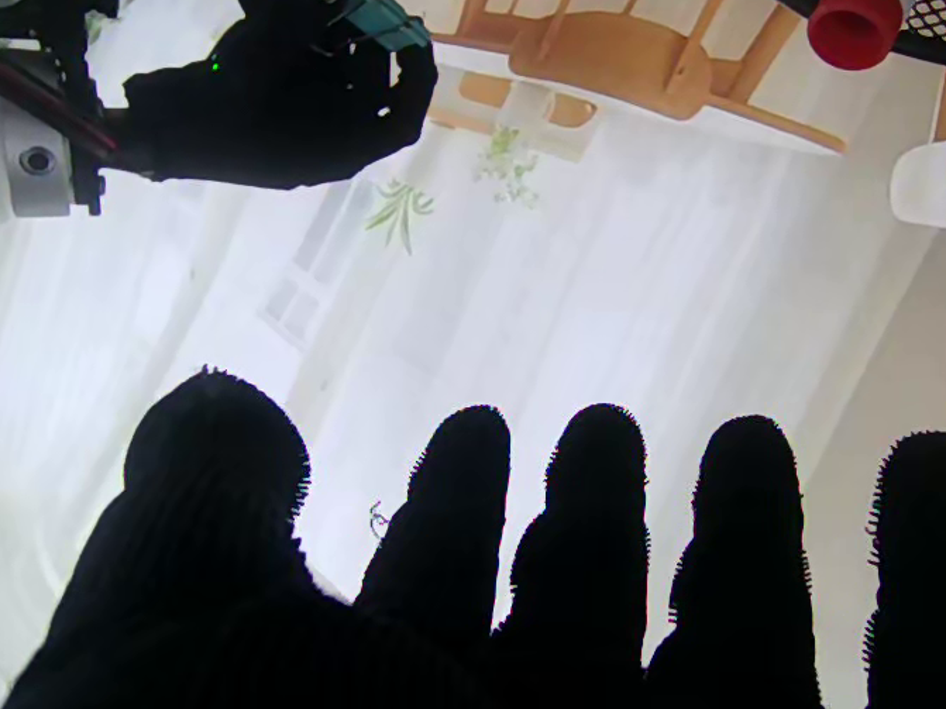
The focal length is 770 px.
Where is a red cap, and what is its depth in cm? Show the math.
Position in the image: (856, 21)
Edge pixels: (817, 4), (894, 43)
Apparent size = √((894 - 817)² + (43 - 4)²) = 86 px
Real size ≈ 1.4 cm
Distance from the camera = focal length × real size / apparent size = 770 × 1.4 / 86 = 12.5 cm
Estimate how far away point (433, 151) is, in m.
0.607
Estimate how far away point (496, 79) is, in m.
0.584
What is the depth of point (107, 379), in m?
0.809
